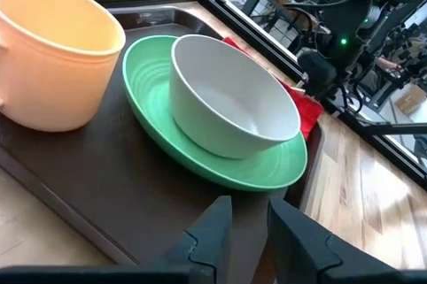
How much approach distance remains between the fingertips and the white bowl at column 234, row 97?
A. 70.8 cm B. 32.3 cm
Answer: B
